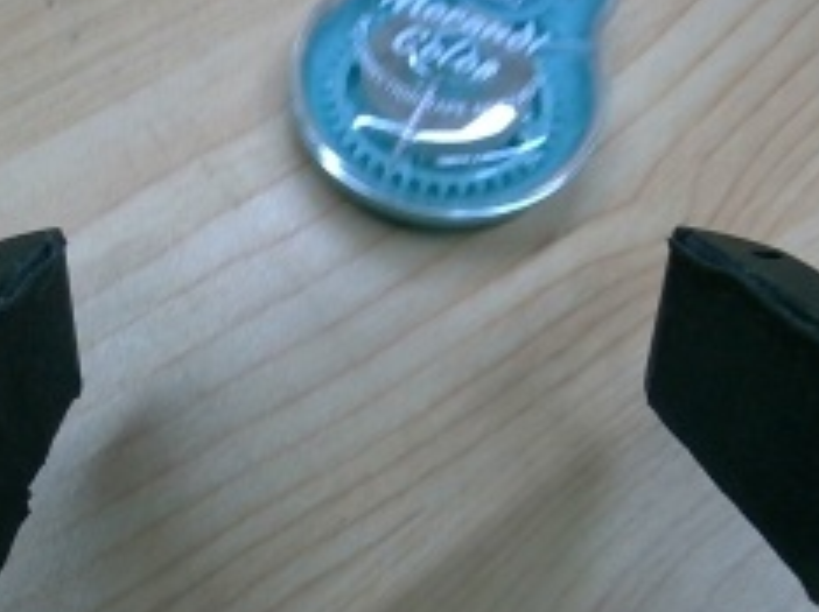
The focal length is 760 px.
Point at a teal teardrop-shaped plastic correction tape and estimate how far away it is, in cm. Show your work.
Pixel: (449, 89)
Endpoints: (299, 50), (596, 50)
Apparent size = 596 - 299 = 297 px
Physical size: about 4.8 cm
Depth = focal length * physical size / apparent size = 760 * 4.8 / 297 = 12.3 cm
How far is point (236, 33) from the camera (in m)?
0.14
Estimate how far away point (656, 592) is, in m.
0.10
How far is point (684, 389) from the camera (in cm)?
9.1
